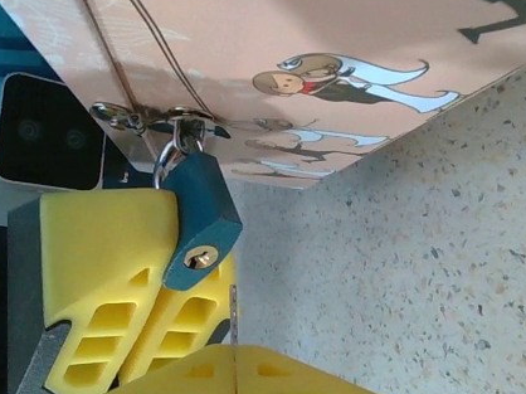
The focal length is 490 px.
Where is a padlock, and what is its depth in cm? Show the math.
Position in the image: (199, 218)
Endpoints: (201, 152), (202, 277)
Apparent span = √((202 − 201)² + (277 − 152)²) = 125 px
Physical span ≈ 3.0 cm
Depth = focal length × physical span / apparent span = 490 × 3.0 / 125 = 11.8 cm
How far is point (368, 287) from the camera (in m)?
0.242
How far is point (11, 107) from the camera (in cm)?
18.3
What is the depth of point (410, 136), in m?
0.209
